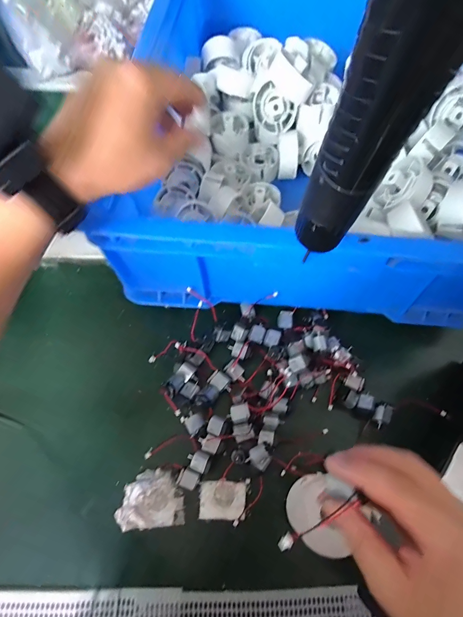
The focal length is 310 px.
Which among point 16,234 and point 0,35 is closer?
point 16,234

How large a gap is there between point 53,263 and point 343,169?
38.3 centimetres

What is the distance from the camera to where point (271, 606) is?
0.804ft

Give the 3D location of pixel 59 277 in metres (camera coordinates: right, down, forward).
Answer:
(-0.207, -0.028, 0.421)

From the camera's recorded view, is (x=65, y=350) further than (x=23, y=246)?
Yes

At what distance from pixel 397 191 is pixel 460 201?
61mm

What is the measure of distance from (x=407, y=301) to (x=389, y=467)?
222 millimetres

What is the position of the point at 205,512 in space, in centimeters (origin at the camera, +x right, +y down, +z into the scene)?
(-2.6, 20.9, 28.7)

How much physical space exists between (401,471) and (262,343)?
228 millimetres

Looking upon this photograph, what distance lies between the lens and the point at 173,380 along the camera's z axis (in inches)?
13.40

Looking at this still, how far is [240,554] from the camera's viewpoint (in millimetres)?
357

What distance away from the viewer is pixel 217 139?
18.77 inches

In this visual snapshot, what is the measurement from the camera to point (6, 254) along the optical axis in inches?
8.27

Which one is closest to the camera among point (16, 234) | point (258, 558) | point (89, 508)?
point (16, 234)

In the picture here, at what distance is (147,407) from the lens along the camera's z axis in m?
0.36

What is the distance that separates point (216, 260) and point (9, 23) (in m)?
0.67

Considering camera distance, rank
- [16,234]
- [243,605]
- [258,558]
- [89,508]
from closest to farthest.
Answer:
[16,234] → [243,605] → [89,508] → [258,558]

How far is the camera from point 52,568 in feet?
0.92

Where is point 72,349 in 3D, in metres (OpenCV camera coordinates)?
(-0.184, 0.056, 0.385)

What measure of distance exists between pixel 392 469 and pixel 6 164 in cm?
25.4

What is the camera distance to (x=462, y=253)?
24.8 cm

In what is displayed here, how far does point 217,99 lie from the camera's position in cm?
50.1
